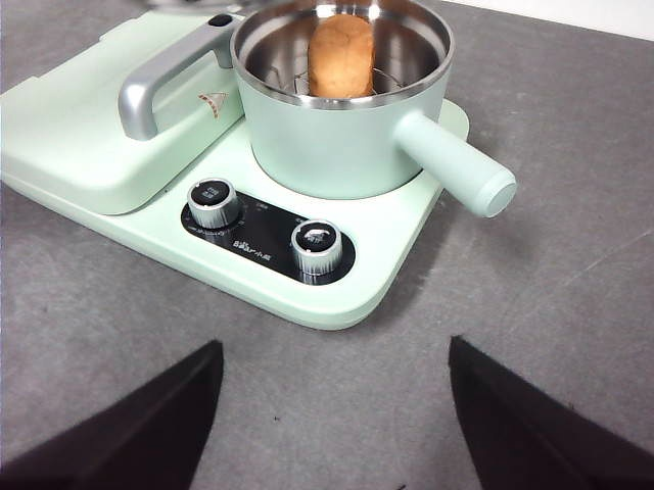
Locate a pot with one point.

[342, 134]

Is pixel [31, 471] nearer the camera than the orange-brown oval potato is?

Yes

